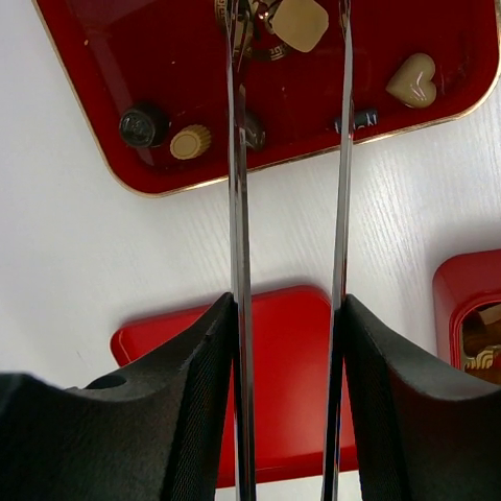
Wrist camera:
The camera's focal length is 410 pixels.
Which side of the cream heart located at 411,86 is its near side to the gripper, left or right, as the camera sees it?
Left.
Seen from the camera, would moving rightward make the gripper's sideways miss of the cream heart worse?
No.
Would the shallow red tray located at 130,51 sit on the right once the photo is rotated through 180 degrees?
Yes.
